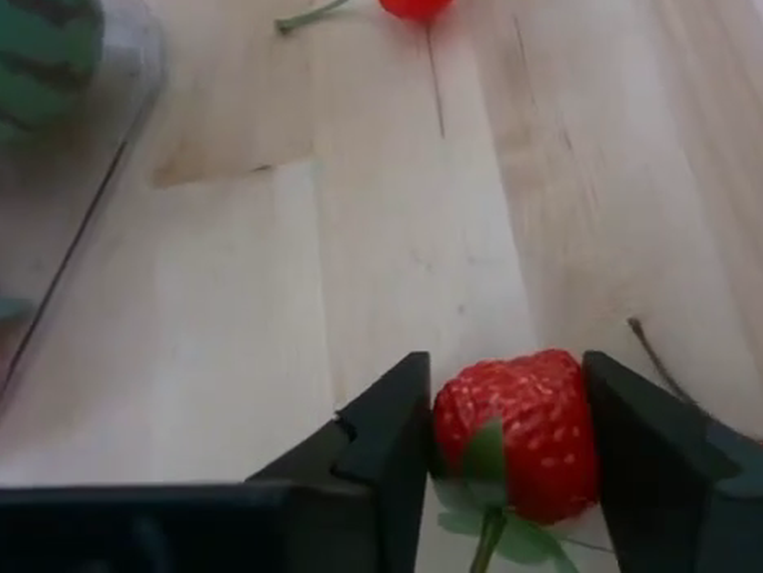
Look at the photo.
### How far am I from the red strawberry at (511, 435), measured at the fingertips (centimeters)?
Distance is 2.2 cm.

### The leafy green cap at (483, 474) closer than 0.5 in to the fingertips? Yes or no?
No.

